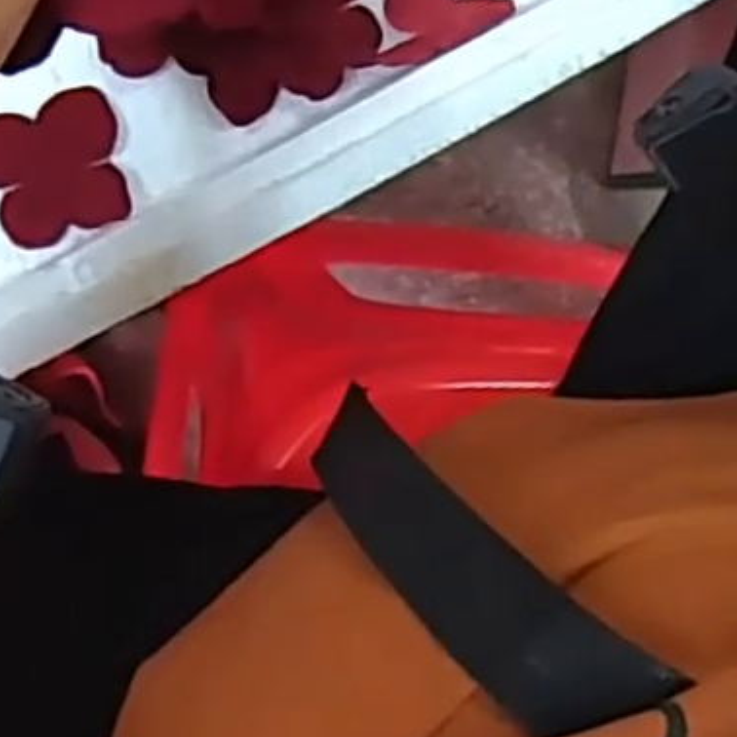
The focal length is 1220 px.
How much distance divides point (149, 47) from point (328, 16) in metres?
0.064

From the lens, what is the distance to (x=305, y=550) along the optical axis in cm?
36.3

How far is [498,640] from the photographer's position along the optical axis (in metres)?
0.243

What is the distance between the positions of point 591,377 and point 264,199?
0.138m

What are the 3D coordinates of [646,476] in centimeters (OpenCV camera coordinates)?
(6.6, 2.5, 29.1)

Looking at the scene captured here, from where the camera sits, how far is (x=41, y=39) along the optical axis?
0.238 m

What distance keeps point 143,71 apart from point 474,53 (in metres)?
0.117

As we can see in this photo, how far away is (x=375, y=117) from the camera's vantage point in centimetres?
40.6

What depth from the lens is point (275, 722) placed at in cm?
33.7

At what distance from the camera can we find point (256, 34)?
41.7 cm

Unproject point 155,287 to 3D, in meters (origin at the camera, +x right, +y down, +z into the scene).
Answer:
(-0.067, -0.027, 0.389)

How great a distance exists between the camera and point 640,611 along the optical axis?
0.245 m

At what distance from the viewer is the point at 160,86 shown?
42.8 cm

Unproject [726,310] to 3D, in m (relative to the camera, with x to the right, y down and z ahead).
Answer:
(0.109, -0.018, 0.367)

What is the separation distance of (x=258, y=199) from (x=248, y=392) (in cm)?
18.1

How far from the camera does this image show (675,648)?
0.236 m
